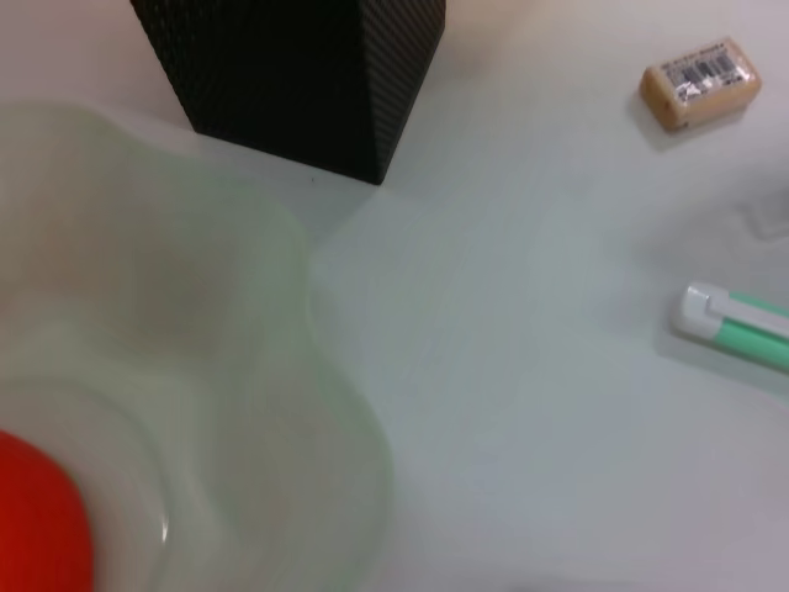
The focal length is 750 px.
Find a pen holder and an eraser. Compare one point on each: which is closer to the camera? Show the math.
Pen holder: pixel (297, 74), depth ~ 21.3 cm
Eraser: pixel (702, 84), depth ~ 25.4 cm
Depths: 21.3 < 25.4
Answer: pen holder
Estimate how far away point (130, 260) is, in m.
0.231
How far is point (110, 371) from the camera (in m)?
0.239
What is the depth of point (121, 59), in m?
0.287
